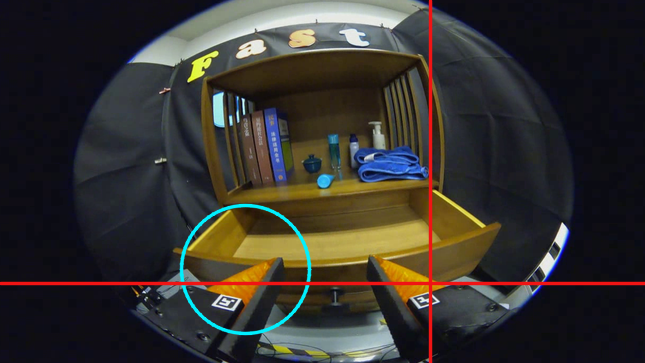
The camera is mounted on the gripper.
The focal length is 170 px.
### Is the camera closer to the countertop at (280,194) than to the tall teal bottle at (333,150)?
Yes.

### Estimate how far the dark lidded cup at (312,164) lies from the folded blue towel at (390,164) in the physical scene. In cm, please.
~27.7 centimetres.

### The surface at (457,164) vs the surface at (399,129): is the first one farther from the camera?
Yes.

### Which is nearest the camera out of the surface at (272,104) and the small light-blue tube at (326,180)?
The small light-blue tube at (326,180).

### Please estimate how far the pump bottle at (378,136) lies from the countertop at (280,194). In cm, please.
~39.7 centimetres.

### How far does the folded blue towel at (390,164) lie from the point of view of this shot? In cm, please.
~39.6 centimetres.

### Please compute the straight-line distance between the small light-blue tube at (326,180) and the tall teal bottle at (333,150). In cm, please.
~20.3 centimetres.

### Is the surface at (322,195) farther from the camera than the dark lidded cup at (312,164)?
No.

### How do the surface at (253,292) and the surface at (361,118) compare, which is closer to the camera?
The surface at (253,292).

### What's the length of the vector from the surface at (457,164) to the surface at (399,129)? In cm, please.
~48.6 centimetres.

